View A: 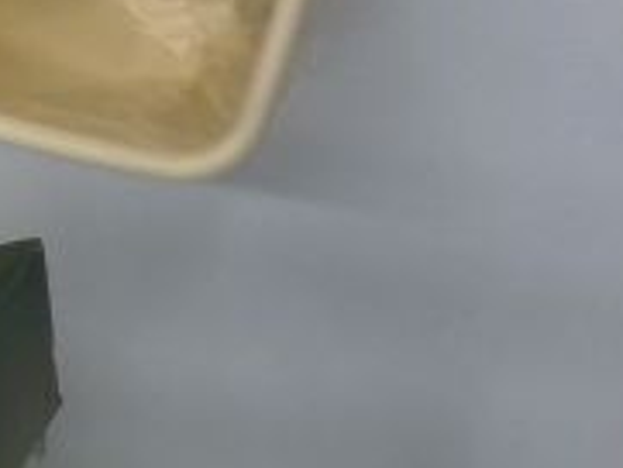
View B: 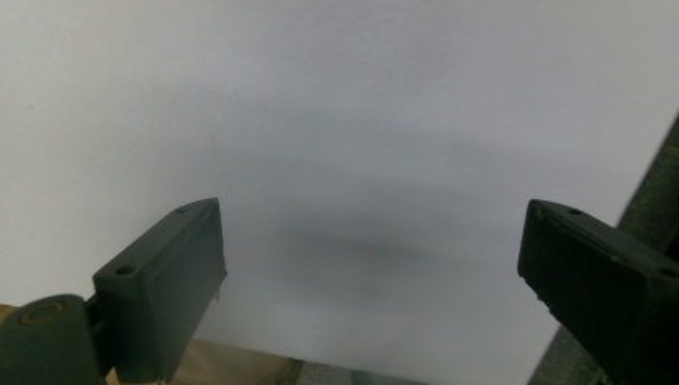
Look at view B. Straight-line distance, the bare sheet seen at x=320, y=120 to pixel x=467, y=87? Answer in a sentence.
It's about 6.7 cm.
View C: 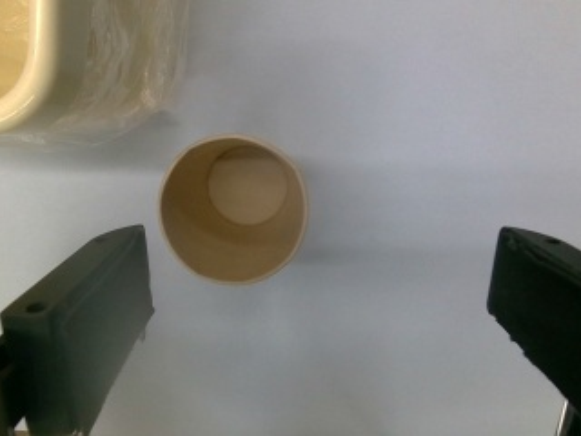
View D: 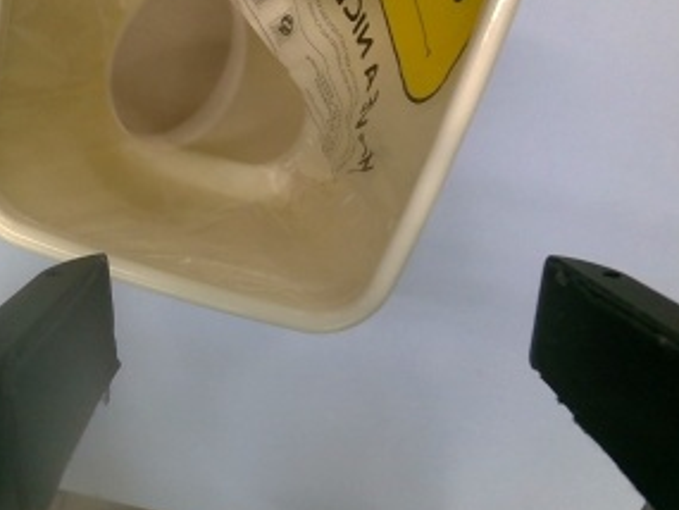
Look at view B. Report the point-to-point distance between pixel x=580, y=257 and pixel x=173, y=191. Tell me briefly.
roughly 15.5 cm
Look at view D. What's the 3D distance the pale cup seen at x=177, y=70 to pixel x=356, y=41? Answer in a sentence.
I get 10.1 cm.
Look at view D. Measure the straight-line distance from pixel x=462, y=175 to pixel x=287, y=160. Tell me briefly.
Approximately 10.8 cm.
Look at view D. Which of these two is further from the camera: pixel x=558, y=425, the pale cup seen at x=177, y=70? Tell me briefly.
Pixel x=558, y=425.
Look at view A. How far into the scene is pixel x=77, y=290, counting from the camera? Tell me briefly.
About 39.1 cm.
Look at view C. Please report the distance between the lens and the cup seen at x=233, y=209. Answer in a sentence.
It's 26.4 cm away.
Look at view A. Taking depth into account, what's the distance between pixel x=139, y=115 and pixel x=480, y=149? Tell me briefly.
17.0 cm
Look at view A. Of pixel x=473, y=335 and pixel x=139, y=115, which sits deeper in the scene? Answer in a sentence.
It would be pixel x=473, y=335.
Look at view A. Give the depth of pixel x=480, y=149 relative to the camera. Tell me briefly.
Somewhere near 38.1 cm.
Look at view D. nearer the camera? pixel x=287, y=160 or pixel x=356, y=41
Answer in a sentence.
Pixel x=356, y=41 sits closer.
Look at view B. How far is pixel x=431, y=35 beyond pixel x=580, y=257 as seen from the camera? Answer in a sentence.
Depth difference is 7.2 cm.
